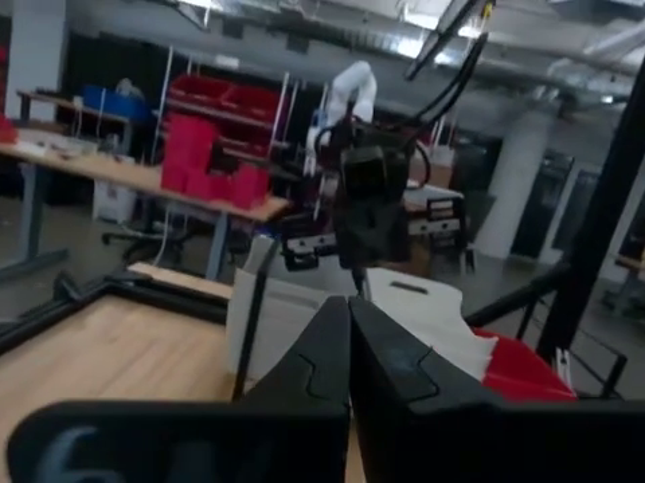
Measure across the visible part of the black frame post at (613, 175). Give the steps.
Physical size ≈ 4.6 cm
Opposite edges: (602, 171), (633, 183)
Size in the image = √((633 − 602)² + (183 − 171)²) = 33 px
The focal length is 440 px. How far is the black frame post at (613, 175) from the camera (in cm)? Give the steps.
Distance = focal length × physical size / size in the image = 440 × 4.6 / 33 = 61.3 cm
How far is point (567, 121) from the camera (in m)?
4.727
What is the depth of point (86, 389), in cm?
48.1
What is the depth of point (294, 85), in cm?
422.9
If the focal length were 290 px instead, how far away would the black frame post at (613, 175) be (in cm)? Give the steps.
Distance = focal length × physical size / size in the image = 290 × 4.6 / 33 = 40.4 cm
